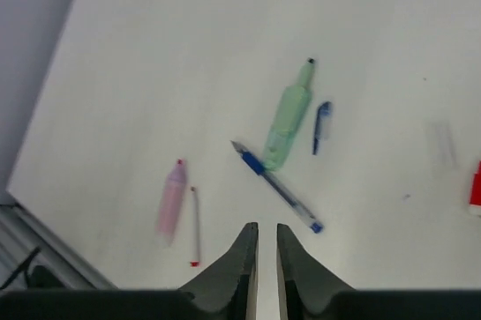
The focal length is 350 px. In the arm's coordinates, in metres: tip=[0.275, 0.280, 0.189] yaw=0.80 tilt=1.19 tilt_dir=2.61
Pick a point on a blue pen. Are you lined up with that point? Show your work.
Blue pen: at (307, 218)
Spot straight below the gripper: (372, 252)
Error right in the image ~ -0.055 m
Error up in the image ~ 0.033 m
Image right, in the arm's axes = (cos(yaw), sin(yaw)) = (cos(0.80), sin(0.80)) = (0.697, 0.717)
Image up, in the arm's axes = (-sin(yaw), cos(yaw)) = (-0.717, 0.697)
Move = error right * image right + error up * image up = -0.055 * (0.697, 0.717) + 0.033 * (-0.717, 0.697) = (-0.062, -0.016) m
Target = tip + move = (0.275, 0.280) + (-0.062, -0.016) = (0.213, 0.264) m
Distance to move = sqrt((-0.062)**2 + (-0.016)**2) = 0.064 m
Lined up (within 0.02 m)? 0.064 >= 0.02, so no
